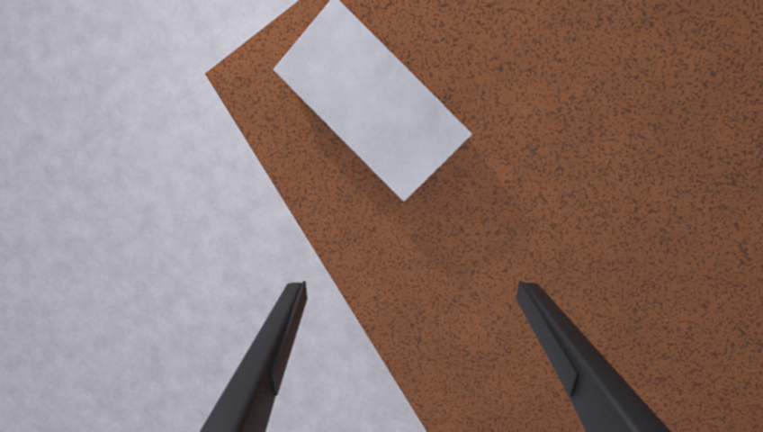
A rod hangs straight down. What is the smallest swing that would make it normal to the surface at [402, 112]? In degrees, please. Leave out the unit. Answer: 0
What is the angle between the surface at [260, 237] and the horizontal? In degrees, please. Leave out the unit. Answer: 0
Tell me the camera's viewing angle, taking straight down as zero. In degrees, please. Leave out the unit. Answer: 11
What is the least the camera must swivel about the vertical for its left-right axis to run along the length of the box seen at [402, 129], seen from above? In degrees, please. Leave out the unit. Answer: 45
